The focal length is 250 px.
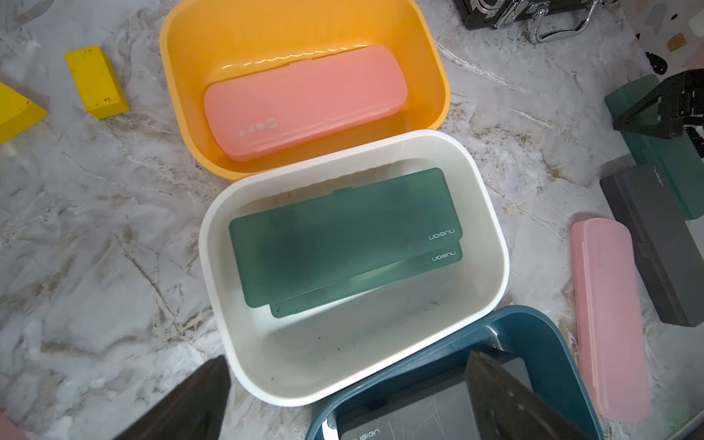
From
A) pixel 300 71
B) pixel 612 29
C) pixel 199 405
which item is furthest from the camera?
pixel 612 29

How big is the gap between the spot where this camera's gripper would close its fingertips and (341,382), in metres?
0.103

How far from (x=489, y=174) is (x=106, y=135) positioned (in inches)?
16.59

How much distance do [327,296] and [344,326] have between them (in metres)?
0.040

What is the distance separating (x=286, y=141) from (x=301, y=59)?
0.354 ft

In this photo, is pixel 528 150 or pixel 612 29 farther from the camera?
pixel 612 29

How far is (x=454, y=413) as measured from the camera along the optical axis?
229mm

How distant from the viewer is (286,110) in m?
0.252

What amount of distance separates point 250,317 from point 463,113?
0.334 meters

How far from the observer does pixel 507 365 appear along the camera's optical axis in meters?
0.245

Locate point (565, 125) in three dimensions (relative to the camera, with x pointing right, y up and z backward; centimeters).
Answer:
(30.6, 13.6, -34.8)

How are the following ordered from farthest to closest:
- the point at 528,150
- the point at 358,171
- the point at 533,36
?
the point at 533,36 > the point at 528,150 > the point at 358,171

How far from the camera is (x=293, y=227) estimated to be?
0.202 meters

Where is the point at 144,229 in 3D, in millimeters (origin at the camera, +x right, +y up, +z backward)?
(-193, -1, -234)

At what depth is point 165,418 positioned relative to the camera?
0.213 ft

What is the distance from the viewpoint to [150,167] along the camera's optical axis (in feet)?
0.798

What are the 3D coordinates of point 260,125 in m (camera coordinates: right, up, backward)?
(-0.086, 0.095, -0.244)

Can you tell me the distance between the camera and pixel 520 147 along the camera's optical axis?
32.9cm

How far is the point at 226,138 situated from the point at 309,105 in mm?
88

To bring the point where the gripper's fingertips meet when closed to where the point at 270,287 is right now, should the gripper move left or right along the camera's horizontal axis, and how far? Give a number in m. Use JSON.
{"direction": "left", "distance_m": 0.060}

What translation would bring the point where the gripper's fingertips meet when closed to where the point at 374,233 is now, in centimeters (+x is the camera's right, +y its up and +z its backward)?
(2.3, 4.6, -11.8)

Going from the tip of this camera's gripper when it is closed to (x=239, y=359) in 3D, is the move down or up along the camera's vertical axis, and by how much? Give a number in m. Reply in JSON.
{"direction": "down", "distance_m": 0.036}

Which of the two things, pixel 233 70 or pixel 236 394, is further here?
pixel 233 70

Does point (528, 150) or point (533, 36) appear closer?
point (528, 150)

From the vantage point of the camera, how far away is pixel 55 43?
0.247 metres

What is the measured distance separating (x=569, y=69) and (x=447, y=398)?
460mm

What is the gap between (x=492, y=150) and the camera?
0.319 meters
